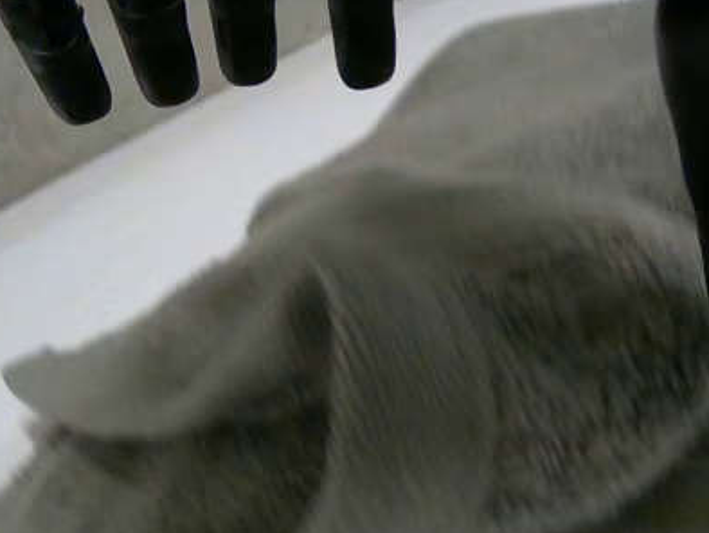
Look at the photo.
What's the length of the vector from the spot at <335, 78> to the spot at <27, 180>?
A: 12.0 in B: 20.5 in C: 7.0 in
A
Can you tell me whether the spot at <33, 265> or the spot at <2, 130> is closer to the camera?
A: the spot at <2, 130> B: the spot at <33, 265>
B
Work out how far the spot at <33, 135> is from the camera's viewpoint.
A: 13.3 in B: 52.5 in C: 26.4 in
C
Camera-to-spot at <27, 180> range?
A: 26.4 in B: 13.8 in C: 50.2 in
A
I need to know: is the spot at <335, 78> nearer the camera than the spot at <80, 269> is?
A: No B: Yes
A
